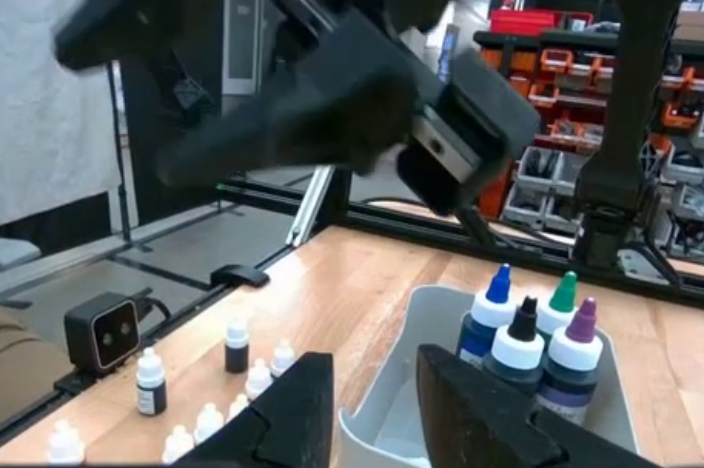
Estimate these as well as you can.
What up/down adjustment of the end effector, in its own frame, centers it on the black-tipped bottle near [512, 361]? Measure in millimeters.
Down 89 mm.
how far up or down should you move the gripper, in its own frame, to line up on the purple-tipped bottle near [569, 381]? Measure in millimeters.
Down 101 mm.
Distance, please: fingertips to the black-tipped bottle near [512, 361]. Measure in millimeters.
201 mm.
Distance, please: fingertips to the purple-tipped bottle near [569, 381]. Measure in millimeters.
223 mm.
